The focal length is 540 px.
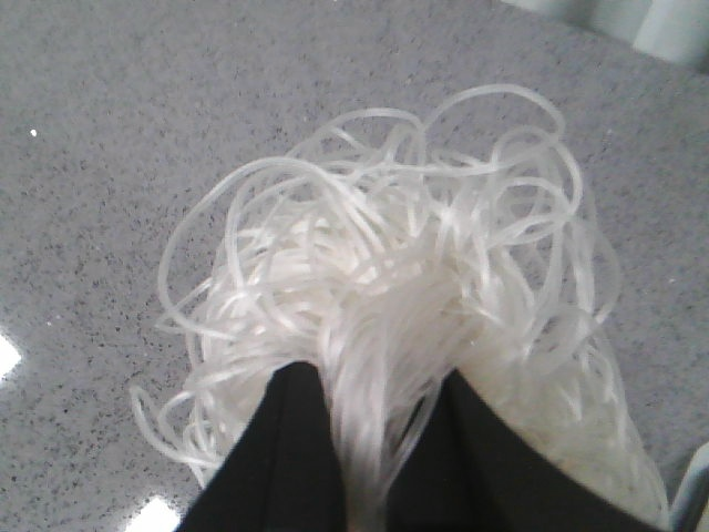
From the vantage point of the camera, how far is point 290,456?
0.080 m

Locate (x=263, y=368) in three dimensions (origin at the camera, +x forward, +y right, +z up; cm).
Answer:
(13.8, -2.2, -2.9)

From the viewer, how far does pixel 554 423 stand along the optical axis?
5.38 inches

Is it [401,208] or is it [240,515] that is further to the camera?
[401,208]

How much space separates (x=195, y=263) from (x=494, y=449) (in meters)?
0.321

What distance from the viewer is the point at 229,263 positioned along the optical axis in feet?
0.518

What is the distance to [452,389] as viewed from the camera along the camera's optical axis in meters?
0.097

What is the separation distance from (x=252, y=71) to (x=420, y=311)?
39.7 centimetres

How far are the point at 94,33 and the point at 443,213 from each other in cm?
48.8

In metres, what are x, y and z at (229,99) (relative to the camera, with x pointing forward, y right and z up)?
(0.450, -0.100, 0.127)

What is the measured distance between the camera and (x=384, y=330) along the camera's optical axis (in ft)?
0.364

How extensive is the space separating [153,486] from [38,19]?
0.458 m

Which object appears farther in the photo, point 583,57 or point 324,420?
point 583,57

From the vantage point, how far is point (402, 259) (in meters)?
0.135

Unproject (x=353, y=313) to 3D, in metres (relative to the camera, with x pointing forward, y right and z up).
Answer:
(0.117, 0.001, -0.013)

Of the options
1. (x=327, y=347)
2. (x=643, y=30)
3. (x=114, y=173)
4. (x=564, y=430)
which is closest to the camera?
(x=327, y=347)

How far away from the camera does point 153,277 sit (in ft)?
1.219

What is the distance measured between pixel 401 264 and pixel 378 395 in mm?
43

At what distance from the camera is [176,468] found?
0.308 meters

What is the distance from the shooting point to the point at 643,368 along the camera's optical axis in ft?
1.028

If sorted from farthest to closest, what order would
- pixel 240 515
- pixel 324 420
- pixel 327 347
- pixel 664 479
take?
pixel 664 479 > pixel 327 347 > pixel 324 420 > pixel 240 515

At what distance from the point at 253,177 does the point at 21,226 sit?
17.2 centimetres

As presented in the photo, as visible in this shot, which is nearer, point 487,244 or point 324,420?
point 324,420
